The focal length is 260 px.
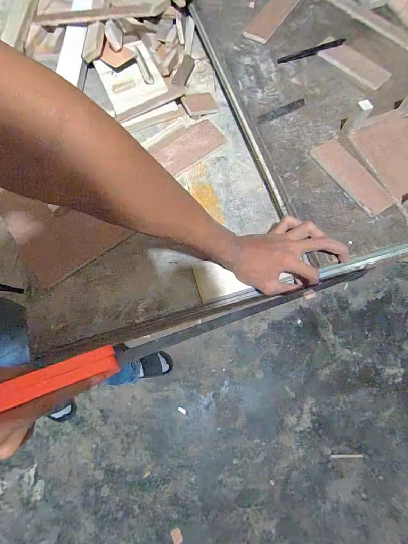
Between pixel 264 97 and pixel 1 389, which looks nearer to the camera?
pixel 1 389

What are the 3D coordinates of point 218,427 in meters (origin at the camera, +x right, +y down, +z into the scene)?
(0.057, 0.630, 1.061)

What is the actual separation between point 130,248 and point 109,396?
875mm

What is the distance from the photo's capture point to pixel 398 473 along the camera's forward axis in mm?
1008

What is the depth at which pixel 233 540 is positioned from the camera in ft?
3.08

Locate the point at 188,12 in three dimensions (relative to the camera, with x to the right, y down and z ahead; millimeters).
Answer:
(-33, -560, 564)

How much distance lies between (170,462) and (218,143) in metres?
1.12

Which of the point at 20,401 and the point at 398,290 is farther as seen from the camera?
the point at 398,290

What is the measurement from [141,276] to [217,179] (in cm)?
22.3

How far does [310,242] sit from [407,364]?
115.9 centimetres

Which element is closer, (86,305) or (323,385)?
(86,305)

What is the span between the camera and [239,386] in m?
1.09

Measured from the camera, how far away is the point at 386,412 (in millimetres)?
1081

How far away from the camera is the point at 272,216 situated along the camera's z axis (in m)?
0.45

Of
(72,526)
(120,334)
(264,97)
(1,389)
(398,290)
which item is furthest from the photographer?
(398,290)

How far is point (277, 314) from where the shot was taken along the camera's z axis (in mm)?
1188

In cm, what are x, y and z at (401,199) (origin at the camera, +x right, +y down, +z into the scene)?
(30.0, -10.9, 39.6)

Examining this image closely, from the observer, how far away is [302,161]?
16.85 inches

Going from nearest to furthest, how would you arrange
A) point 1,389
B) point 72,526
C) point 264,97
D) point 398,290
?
point 1,389 → point 264,97 → point 72,526 → point 398,290

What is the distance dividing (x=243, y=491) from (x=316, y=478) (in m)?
0.28

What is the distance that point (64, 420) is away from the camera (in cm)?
103.3

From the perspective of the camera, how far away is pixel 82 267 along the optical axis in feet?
1.39

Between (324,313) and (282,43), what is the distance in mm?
1016
